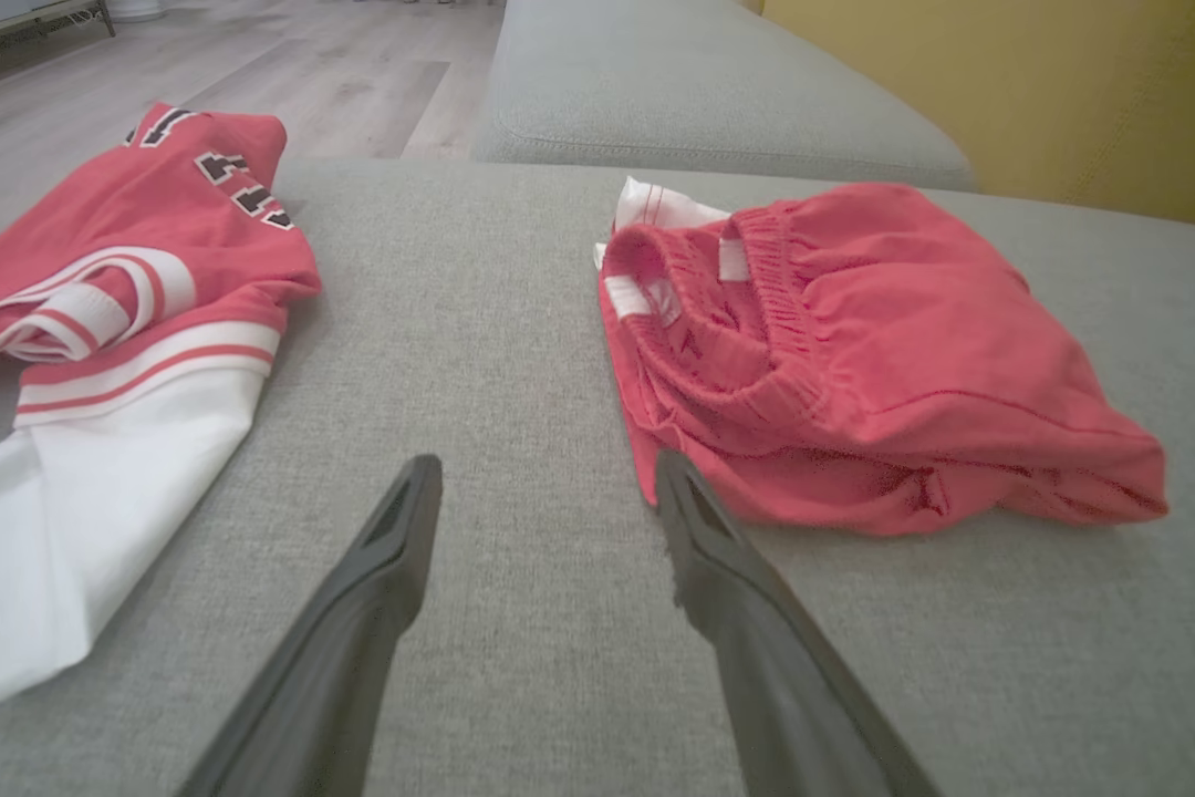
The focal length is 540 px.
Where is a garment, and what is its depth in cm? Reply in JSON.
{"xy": [842, 355], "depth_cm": 16.9}
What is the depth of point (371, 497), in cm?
16.8
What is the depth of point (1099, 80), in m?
0.477
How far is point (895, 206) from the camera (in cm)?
21.2
